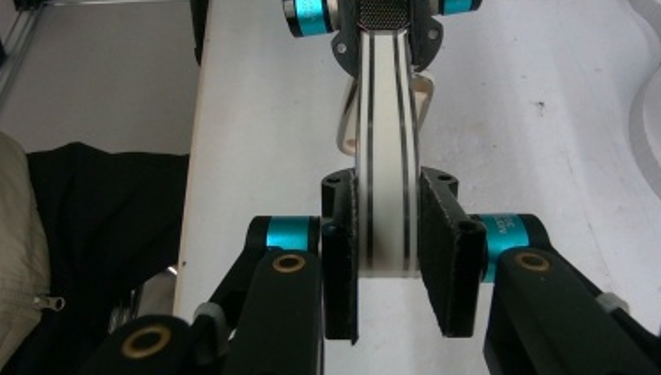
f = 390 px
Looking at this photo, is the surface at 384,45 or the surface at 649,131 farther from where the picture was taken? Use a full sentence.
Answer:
Comparing how far the surface at 384,45 and the surface at 649,131 are from the camera, the farther is the surface at 649,131.
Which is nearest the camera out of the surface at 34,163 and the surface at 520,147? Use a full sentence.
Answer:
Between the surface at 34,163 and the surface at 520,147, the one closer to the camera is the surface at 520,147.
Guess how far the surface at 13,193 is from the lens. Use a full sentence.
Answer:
The surface at 13,193 has a depth from the camera of 34.6 cm.
